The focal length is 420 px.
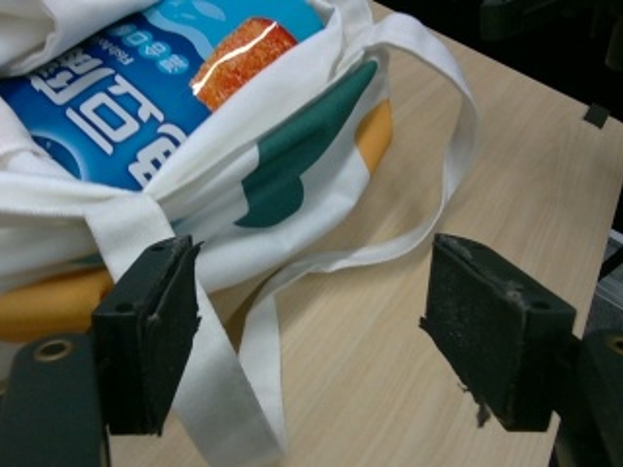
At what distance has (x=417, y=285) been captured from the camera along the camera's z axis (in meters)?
0.275

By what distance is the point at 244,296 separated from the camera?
0.781 feet

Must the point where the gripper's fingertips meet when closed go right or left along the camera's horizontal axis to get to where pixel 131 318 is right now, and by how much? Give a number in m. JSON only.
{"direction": "left", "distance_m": 0.030}

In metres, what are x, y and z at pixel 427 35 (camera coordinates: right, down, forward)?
(0.065, -0.112, 0.243)

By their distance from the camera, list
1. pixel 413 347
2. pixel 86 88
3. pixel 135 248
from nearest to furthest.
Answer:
pixel 135 248 < pixel 86 88 < pixel 413 347

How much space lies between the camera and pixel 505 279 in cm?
8.1

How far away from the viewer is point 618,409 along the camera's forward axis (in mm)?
55

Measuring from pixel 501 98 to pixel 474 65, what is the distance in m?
0.063

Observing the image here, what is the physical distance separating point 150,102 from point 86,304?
4.50 inches

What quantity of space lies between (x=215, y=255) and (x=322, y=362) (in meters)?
0.088

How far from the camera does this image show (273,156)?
0.186 metres

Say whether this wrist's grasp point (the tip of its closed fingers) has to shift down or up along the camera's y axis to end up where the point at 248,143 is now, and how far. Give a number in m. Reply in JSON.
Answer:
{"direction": "up", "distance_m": 0.046}

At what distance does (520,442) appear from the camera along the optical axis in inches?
8.91

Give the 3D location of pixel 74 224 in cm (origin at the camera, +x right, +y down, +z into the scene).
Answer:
(-8.0, -0.3, 13.6)

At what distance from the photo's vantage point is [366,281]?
0.267 meters

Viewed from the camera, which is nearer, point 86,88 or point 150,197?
point 150,197

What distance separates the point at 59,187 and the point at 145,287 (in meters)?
0.095

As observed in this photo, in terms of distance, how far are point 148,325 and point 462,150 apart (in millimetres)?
266

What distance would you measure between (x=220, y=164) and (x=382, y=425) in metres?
0.150

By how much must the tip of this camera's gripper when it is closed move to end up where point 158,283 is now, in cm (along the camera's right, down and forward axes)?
(-3.0, 0.2, -3.6)

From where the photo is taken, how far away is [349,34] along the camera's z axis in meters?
0.254

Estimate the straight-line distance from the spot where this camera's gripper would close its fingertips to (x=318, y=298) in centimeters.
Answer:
13.9

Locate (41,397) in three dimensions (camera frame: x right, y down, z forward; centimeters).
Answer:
(-3.6, 2.2, 5.4)

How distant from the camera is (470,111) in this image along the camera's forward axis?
0.894 feet

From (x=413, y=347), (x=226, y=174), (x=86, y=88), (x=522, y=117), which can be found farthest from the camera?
(x=522, y=117)

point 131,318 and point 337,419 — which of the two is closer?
point 131,318

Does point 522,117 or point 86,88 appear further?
point 522,117
